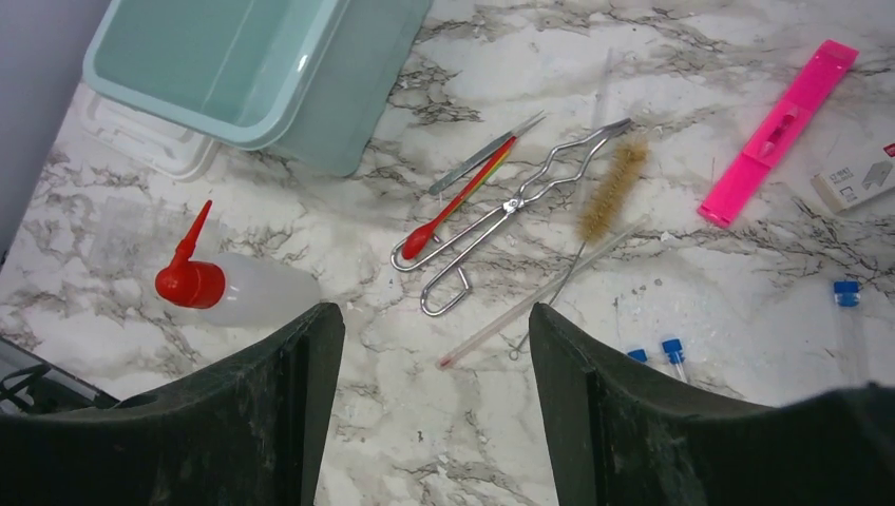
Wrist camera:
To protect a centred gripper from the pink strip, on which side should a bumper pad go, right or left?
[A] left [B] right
B
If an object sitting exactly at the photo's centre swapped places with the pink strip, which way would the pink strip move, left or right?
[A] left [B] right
A
